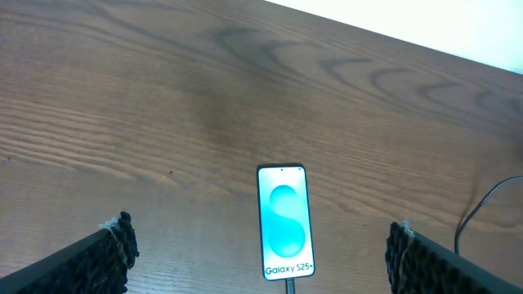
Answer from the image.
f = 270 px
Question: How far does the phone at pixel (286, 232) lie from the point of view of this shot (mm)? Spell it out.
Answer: Three hundred eighty-one millimetres

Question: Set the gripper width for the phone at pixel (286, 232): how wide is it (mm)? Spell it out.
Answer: Seventy-five millimetres

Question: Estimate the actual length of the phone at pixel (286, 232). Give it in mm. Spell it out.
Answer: One hundred sixty-one millimetres

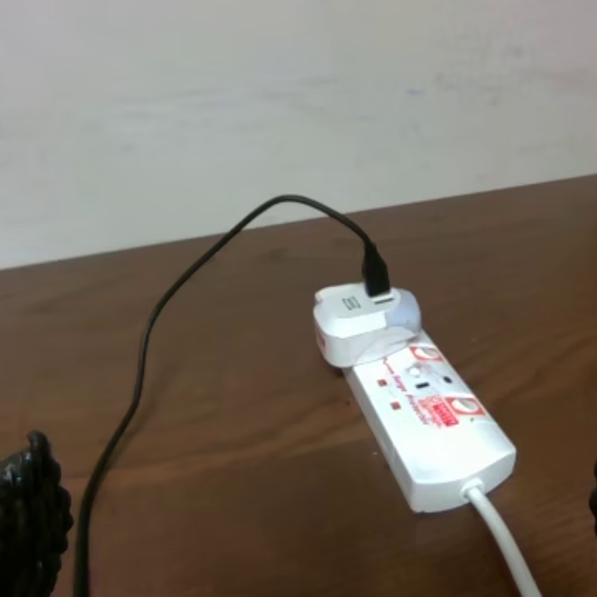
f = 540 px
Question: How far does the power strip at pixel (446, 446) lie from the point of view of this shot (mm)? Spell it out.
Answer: Two hundred eighty-six millimetres

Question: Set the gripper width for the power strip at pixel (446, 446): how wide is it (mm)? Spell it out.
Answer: Sixty-two millimetres

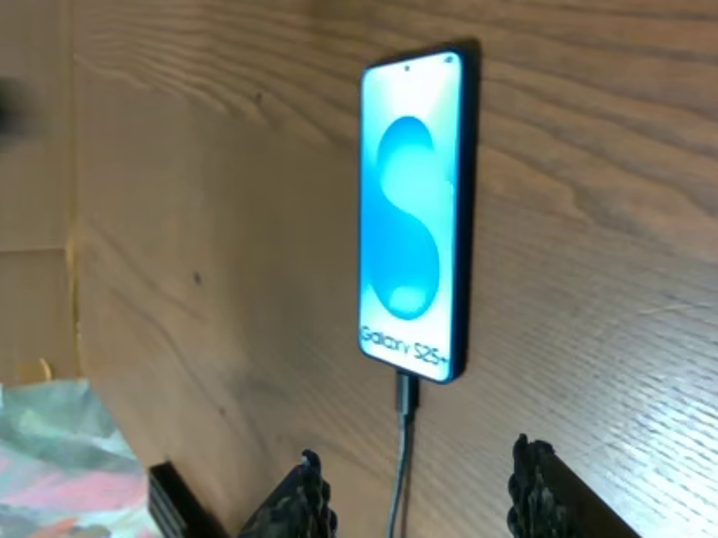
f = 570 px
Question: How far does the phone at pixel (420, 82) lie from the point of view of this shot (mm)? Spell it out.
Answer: Two hundred sixty-seven millimetres

